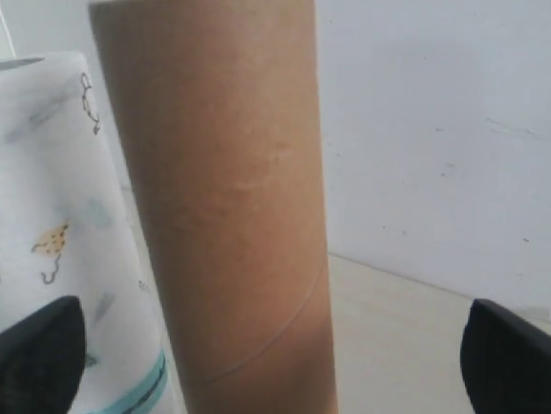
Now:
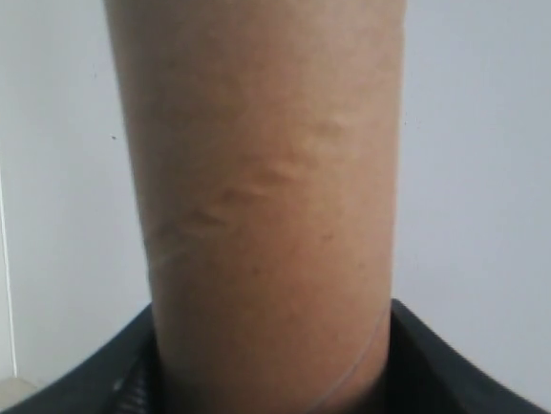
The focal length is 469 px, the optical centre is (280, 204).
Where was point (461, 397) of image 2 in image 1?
on the gripper
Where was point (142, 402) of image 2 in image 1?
on the gripper
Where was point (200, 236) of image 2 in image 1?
moved
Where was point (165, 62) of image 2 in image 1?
moved
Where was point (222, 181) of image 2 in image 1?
moved
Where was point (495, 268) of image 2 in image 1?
out of view
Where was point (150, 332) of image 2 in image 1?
on the gripper
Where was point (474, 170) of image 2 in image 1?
out of view
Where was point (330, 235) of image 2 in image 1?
moved
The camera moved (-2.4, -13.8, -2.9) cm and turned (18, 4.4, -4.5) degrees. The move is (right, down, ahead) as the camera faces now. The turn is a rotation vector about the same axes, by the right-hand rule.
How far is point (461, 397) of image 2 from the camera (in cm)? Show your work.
In image 1: it moves with the camera, so can't triangulate
Depth by eye ≈ 7.5 cm
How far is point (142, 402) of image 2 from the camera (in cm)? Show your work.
In image 1: it moves with the camera, so can't triangulate
Depth by eye ≈ 8.8 cm
